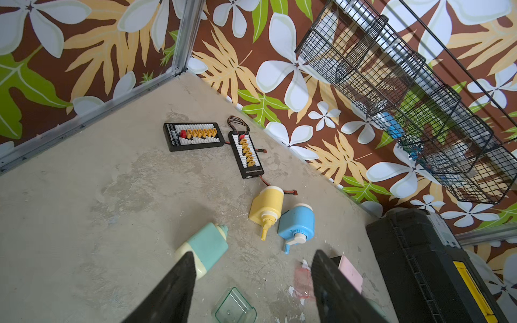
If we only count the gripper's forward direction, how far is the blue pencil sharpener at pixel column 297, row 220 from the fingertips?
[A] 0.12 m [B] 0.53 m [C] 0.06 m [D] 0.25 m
D

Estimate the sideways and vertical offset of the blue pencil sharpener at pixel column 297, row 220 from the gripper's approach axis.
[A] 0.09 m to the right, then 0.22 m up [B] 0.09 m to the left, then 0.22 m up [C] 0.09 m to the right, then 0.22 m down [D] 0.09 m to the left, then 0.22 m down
C

